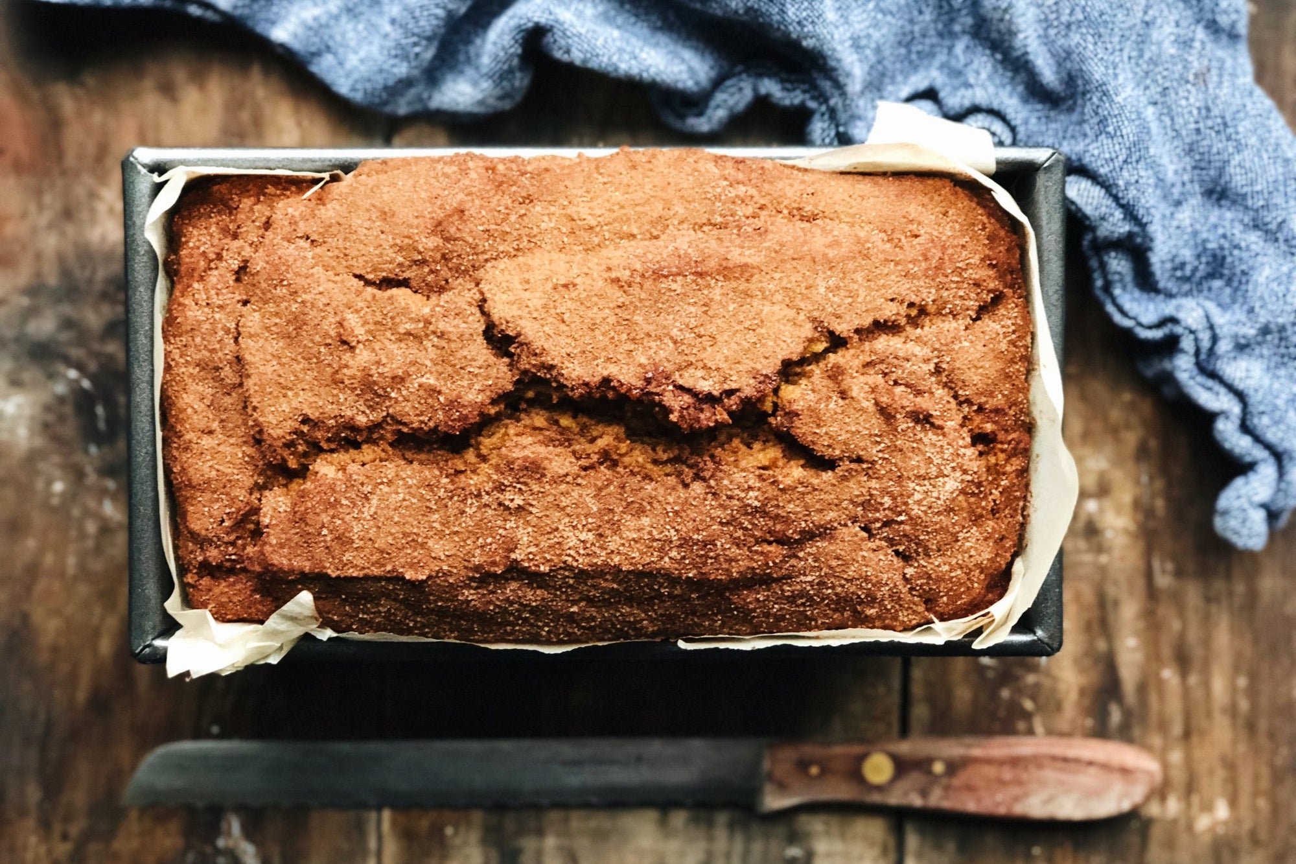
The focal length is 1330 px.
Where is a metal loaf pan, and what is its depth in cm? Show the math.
Location: (141, 516)
Edges: (135, 406), (1061, 348)
Span in the image = √((1061 - 135)² + (406 - 348)²) = 928 px
Physical span ≈ 23.9 cm
Distance from the camera = focal length × physical span / span in the image = 1330 × 23.9 / 928 = 34.3 cm
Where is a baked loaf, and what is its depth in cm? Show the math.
Location: (596, 397)
Edges: (162, 397), (1024, 397)
Span in the image = 1024 - 162 = 862 px
Physical span ≈ 21.4 cm
Distance from the camera = focal length × physical span / span in the image = 1330 × 21.4 / 862 = 33.0 cm
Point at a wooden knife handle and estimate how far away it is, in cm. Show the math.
Location: (967, 774)
Edges: (764, 774), (1157, 778)
Span in the image = √((1157 - 764)² + (778 - 774)²) = 393 px
Physical span ≈ 12.3 cm
Distance from the camera = focal length × physical span / span in the image = 1330 × 12.3 / 393 = 41.6 cm
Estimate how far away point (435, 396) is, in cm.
32.5
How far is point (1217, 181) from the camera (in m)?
0.400
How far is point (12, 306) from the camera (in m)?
0.422
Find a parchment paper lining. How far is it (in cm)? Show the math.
Location: (864, 159)
Edges: (164, 522), (1059, 418)
Span in the image = √((1059 - 164)² + (522 - 418)²) = 901 px
Physical span ≈ 23.0 cm
Distance from the camera = focal length × physical span / span in the image = 1330 × 23.0 / 901 = 34.0 cm
